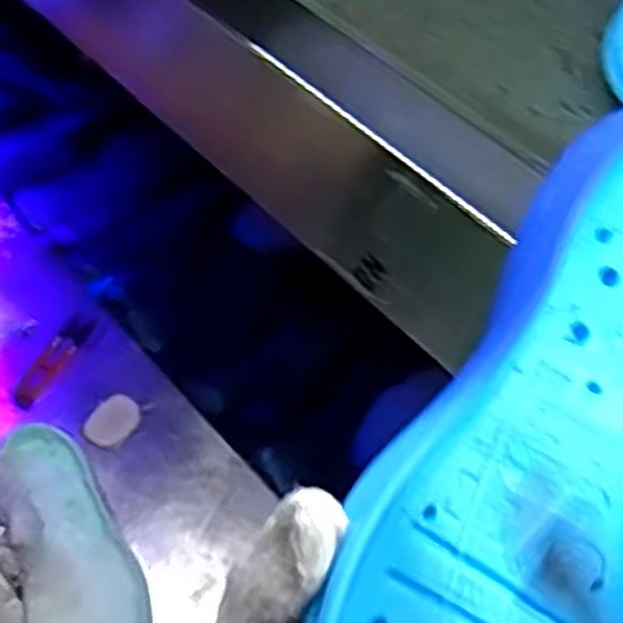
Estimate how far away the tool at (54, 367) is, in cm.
76.3
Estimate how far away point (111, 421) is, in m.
0.723
